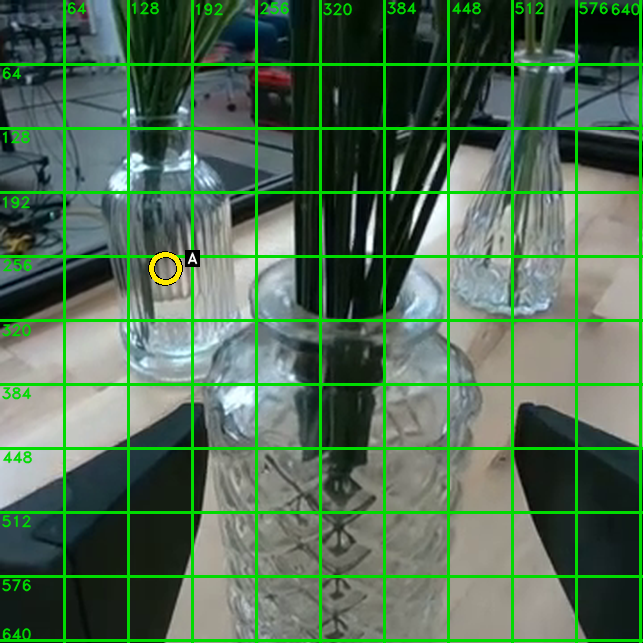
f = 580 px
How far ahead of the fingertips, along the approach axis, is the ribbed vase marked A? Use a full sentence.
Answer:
To be level with the ribbed vase marked A, the gripper must still advance 6.9 in.
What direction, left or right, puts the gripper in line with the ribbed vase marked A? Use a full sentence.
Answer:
Relative to my fingers, the ribbed vase marked A is on my left.
